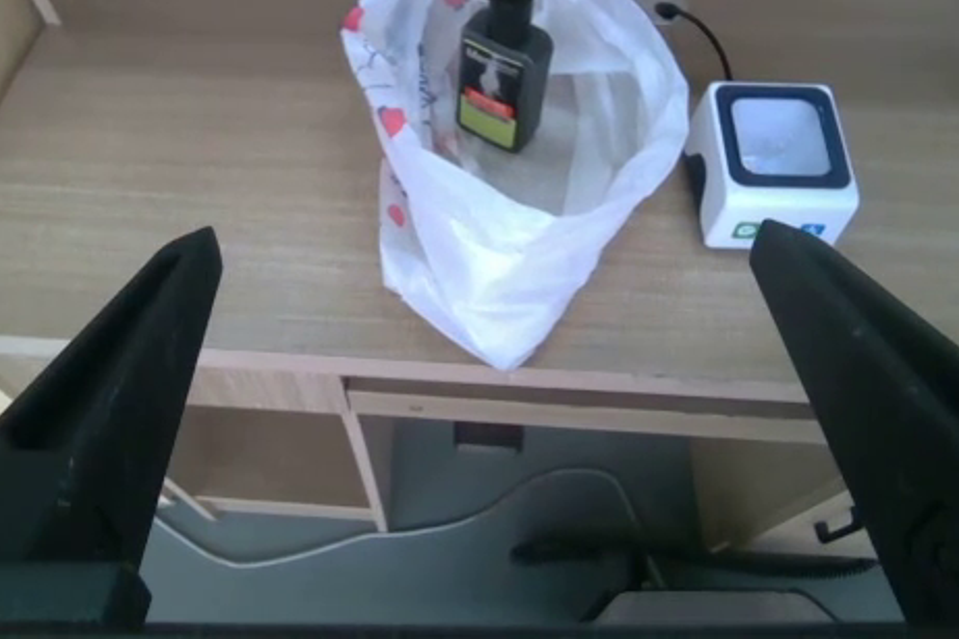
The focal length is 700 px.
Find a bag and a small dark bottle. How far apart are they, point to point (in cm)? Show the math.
Bag: at (499, 220), depth: about 37.5 cm
Small dark bottle: at (505, 44), depth: about 47.8 cm
Gap across the image: about 13.2 cm
Depth gap = 47.8 - 37.5 = 10.3 cm
Distance = sqrt(gap across the image^2 + depth gap^2) = sqrt(13.2^2 + 10.3^2) = 16.7 cm
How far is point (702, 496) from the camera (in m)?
1.062
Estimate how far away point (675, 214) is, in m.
0.524
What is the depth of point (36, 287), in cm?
48.7
